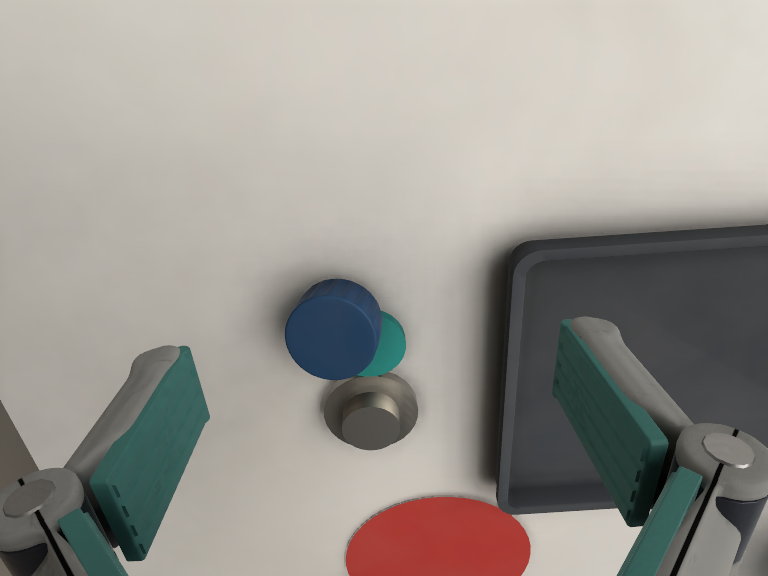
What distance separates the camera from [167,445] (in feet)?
0.373

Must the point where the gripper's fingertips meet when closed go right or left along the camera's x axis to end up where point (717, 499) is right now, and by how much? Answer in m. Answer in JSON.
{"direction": "right", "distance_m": 0.058}

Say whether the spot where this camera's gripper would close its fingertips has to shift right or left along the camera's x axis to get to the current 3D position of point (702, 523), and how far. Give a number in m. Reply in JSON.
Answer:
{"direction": "right", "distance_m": 0.051}

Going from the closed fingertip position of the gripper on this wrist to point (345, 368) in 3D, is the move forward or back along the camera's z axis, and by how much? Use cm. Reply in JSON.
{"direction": "forward", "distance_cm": 5.7}

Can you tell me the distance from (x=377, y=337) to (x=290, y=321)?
1.32 inches

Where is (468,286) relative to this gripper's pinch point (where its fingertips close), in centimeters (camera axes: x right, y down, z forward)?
(3.7, -2.2, 7.0)

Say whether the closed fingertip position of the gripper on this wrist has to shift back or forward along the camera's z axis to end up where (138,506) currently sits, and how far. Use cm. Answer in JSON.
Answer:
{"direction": "back", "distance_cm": 3.5}

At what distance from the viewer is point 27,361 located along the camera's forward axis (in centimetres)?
21.7

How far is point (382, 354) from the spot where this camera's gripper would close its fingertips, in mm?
80

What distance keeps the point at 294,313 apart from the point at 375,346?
0.108 ft

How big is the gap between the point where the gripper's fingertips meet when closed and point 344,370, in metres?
0.060

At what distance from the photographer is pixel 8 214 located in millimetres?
186

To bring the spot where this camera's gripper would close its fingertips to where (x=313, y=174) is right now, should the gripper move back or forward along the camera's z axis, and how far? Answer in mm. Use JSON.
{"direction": "forward", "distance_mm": 47}

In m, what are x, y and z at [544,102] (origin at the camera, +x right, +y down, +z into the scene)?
(0.056, -0.065, 0.171)

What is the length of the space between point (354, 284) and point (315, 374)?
39 mm

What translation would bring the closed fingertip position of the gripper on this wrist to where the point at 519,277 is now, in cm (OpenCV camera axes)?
(5.2, -2.6, 4.8)

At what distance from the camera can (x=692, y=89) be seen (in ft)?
0.559

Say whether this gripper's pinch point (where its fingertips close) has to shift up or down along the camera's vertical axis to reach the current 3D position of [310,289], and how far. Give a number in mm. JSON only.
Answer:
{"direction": "up", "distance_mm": 21}

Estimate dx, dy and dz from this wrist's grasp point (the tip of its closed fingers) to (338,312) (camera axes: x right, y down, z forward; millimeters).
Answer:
(-15, -13, 49)

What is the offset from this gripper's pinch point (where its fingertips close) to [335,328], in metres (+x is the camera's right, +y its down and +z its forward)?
(-0.017, -0.006, 0.052)
